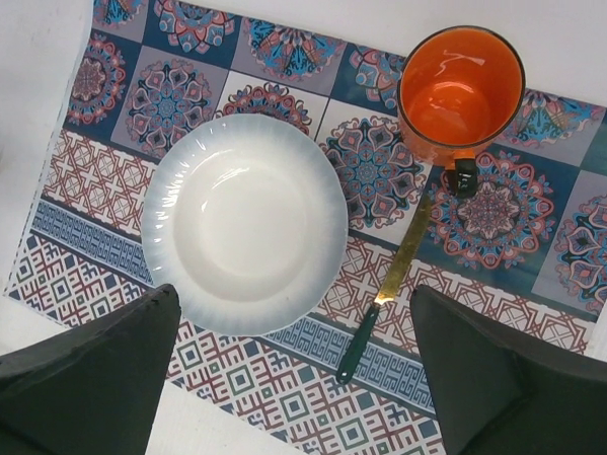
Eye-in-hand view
If the orange mug were pushed a little toward the right edge of the frame, would it get farther from the centre? Answer in JSON.
=> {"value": "yes"}
Seen from the wrist camera, if a straight sideways move brings the gripper against the orange mug, which side of the orange mug, right or left, stays untouched? Answer in JSON.
=> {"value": "right"}
